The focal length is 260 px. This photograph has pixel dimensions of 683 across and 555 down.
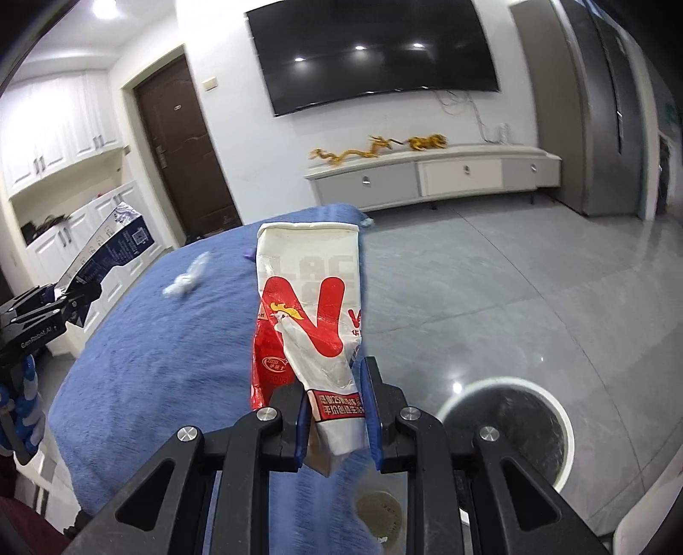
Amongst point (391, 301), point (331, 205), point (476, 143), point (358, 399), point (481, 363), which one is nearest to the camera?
point (358, 399)

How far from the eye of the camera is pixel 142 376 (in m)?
0.26

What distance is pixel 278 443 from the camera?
6.8 centimetres

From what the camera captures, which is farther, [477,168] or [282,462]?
[477,168]

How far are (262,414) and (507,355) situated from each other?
0.81 m

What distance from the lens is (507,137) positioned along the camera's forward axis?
4.499 ft

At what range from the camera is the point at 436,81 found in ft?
3.80

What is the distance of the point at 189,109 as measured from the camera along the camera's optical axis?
169.5 cm

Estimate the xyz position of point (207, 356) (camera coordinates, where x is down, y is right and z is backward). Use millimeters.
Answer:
(68, -148, -270)

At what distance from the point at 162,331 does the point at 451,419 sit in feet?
1.56

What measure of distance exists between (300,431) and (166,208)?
289.0cm

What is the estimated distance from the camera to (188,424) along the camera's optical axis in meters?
0.20

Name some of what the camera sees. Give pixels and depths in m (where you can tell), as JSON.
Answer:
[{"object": "red-and-white wrapper", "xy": [314, 316], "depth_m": 0.121}, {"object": "white-rimmed bin", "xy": [510, 431]}]

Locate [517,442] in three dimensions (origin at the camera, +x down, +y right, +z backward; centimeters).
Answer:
(28.6, 35.5, -36.8)

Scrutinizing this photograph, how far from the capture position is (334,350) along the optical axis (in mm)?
110

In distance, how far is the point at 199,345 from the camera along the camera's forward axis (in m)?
0.29

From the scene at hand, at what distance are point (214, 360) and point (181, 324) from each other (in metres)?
0.13

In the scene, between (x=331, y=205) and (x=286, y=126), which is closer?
(x=331, y=205)
